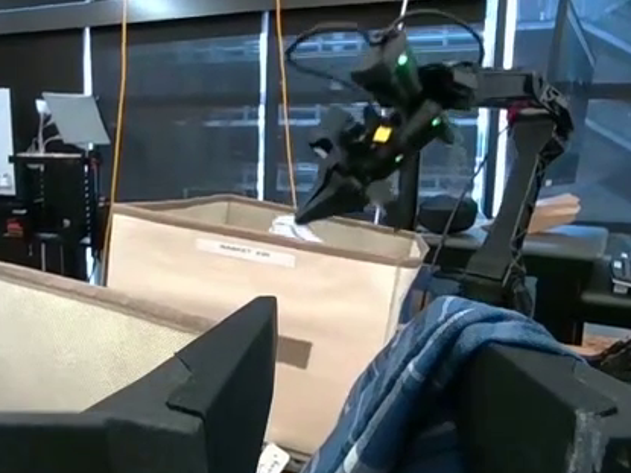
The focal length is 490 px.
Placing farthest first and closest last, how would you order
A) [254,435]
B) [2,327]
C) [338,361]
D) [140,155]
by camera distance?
[140,155]
[338,361]
[2,327]
[254,435]

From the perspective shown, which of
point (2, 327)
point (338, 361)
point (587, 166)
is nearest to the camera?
point (2, 327)

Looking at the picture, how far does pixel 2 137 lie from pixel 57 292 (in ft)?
11.89

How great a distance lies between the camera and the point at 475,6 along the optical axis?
277.4 centimetres

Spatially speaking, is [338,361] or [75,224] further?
[75,224]

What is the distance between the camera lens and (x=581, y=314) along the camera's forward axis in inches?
40.02

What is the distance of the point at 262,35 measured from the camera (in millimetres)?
3075

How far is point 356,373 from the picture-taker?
0.46 meters

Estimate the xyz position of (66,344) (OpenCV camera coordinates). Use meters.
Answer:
(-0.137, 0.059, 0.265)

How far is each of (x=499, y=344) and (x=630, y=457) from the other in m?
0.03

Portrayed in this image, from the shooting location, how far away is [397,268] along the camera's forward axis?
44.0cm

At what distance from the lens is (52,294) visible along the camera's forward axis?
27.0 centimetres

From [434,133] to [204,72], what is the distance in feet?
9.49

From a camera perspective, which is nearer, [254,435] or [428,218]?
[254,435]

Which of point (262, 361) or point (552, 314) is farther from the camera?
point (552, 314)

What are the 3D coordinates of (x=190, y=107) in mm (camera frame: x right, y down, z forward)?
(-825, -854, 3227)

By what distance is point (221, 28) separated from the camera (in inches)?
122.98

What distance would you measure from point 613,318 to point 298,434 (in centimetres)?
81.0

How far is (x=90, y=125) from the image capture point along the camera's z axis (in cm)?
314.1

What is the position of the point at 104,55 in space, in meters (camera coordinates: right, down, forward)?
(-1.433, -1.226, 3.276)

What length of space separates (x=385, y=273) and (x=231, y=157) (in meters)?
2.88

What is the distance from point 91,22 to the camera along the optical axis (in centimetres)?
324.4

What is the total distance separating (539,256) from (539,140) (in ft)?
1.13
